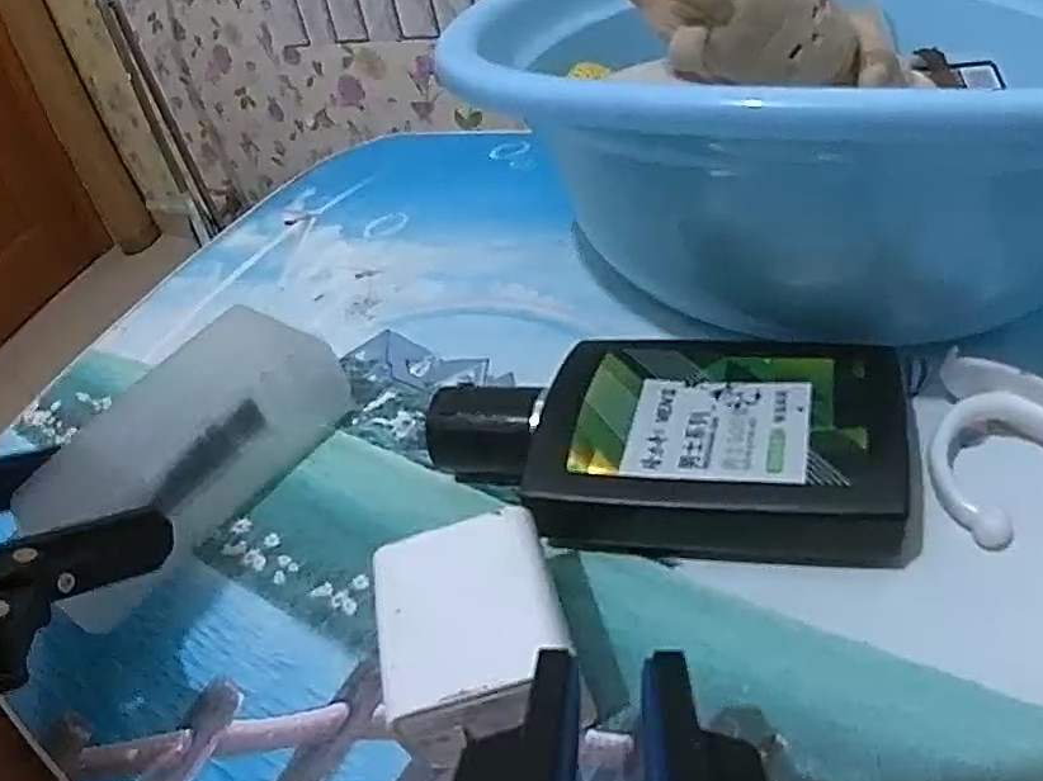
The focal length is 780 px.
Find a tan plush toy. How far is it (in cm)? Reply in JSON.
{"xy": [742, 10], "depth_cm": 17.6}
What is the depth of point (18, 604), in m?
0.14
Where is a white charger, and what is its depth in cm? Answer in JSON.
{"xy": [467, 606], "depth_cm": 15.0}
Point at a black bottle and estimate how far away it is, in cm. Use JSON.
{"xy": [657, 445], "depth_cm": 17.7}
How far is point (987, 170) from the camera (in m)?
0.15
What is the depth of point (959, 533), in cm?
17.3
